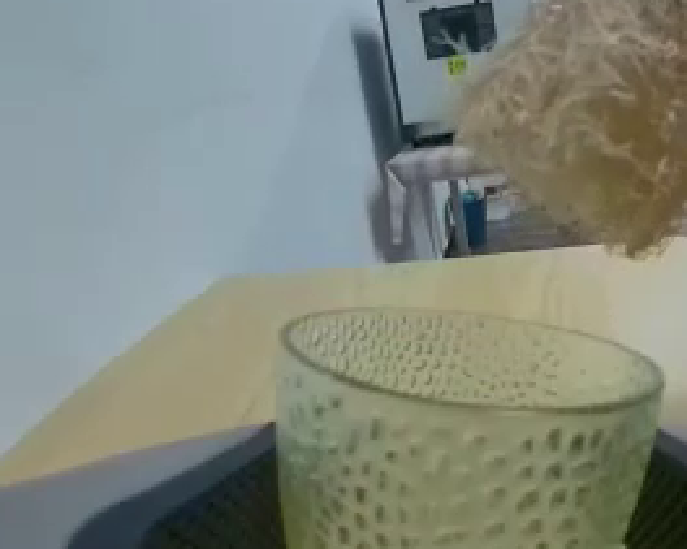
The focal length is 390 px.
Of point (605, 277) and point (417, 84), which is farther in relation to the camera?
point (417, 84)

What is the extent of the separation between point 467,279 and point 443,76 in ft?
2.675

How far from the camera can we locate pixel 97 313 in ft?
1.384

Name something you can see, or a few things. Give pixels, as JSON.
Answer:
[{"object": "pale green dimpled glass cup", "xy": [459, 519]}]

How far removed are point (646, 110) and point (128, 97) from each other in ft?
1.768

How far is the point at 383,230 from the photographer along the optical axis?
1216mm

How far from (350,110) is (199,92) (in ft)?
1.839

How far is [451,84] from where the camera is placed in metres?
0.976

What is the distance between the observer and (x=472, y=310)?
338 mm

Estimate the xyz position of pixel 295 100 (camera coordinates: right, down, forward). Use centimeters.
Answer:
(-11.2, -35.9, 78.5)

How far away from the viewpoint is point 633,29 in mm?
59

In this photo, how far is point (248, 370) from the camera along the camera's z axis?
0.352 metres

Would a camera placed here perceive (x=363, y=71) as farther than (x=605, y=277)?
Yes

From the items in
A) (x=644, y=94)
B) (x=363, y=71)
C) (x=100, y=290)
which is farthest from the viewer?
(x=363, y=71)

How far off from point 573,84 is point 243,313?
0.437 m

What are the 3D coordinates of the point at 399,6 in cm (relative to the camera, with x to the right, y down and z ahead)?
(12.0, -73.3, 92.3)

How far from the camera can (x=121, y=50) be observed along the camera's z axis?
42.6 centimetres

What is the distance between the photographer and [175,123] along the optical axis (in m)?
0.518
